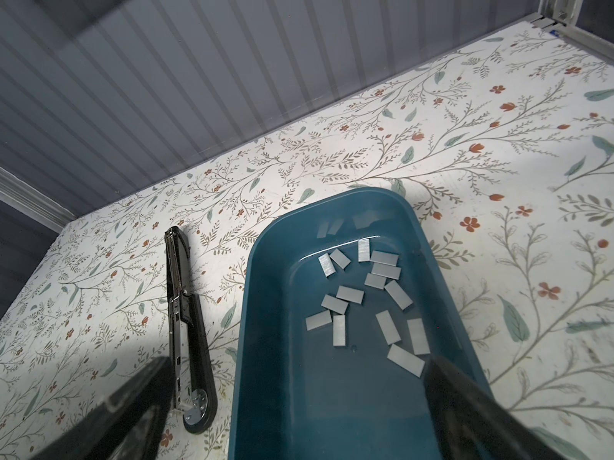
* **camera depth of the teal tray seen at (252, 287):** 9.8in
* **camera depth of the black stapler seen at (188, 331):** 11.9in
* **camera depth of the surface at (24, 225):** 26.1in
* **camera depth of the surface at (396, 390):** 8.3in
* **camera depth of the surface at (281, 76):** 19.5in
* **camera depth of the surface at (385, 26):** 17.6in
